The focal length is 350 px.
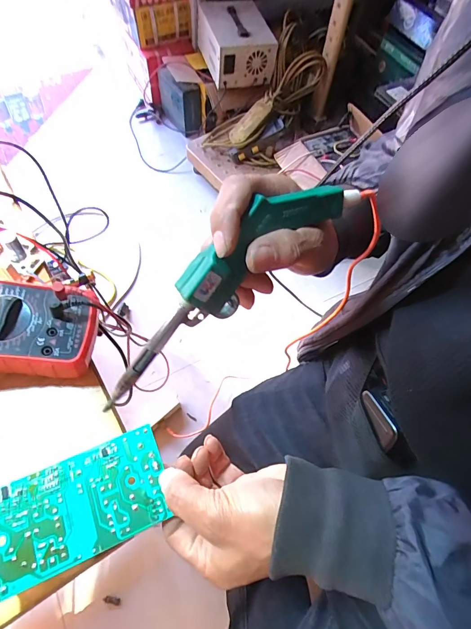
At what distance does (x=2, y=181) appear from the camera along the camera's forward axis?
0.50 meters

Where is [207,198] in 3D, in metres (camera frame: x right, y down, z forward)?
(-0.100, -0.421, 1.261)

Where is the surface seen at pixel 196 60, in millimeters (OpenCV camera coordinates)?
(-137, -896, 1227)

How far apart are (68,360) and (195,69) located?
4.206 feet

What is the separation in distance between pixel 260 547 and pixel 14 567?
0.17 meters

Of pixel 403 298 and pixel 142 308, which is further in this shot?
pixel 142 308

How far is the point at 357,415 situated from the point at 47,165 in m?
1.37

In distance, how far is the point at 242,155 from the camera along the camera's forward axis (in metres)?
1.14

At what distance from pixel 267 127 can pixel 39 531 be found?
116.1 centimetres

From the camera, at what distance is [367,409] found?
345mm

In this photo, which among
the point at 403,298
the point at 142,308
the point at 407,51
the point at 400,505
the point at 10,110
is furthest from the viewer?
the point at 10,110

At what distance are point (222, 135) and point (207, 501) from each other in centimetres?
118.6

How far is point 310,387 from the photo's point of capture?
510 mm

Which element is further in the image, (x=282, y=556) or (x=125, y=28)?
(x=125, y=28)

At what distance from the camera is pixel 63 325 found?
331mm

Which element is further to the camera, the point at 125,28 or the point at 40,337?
the point at 125,28

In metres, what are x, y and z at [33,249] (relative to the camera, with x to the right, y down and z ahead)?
(-0.232, -0.075, 0.399)

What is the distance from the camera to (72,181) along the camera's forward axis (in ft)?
4.43

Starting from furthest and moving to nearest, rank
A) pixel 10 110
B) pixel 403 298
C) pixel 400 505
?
pixel 10 110, pixel 403 298, pixel 400 505

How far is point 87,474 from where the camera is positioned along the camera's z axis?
271 millimetres

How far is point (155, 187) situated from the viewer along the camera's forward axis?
1.28m

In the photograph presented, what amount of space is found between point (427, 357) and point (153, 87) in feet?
4.42

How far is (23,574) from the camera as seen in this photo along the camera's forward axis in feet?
0.79
